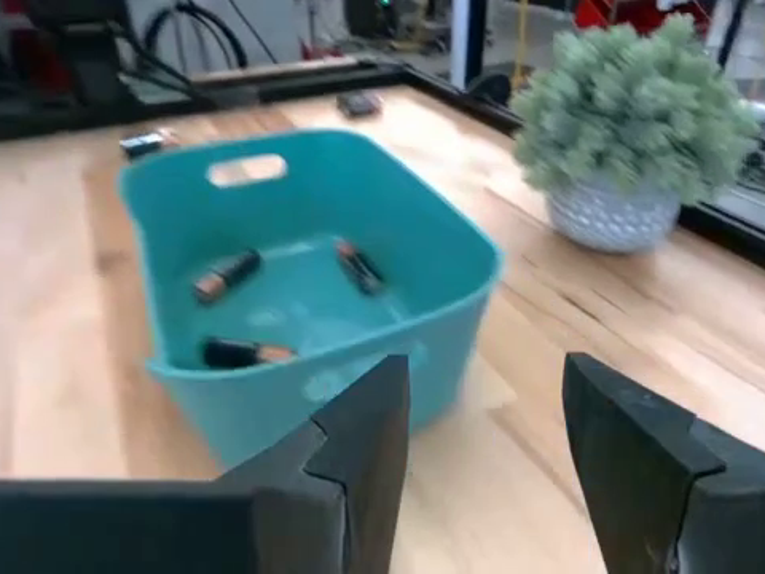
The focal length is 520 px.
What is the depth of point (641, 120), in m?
0.294
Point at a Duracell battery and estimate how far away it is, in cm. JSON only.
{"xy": [228, 271], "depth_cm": 31.9}
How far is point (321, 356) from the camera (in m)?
0.170
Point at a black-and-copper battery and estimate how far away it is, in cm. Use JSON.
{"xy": [356, 263], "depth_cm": 33.1}
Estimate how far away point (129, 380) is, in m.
0.264
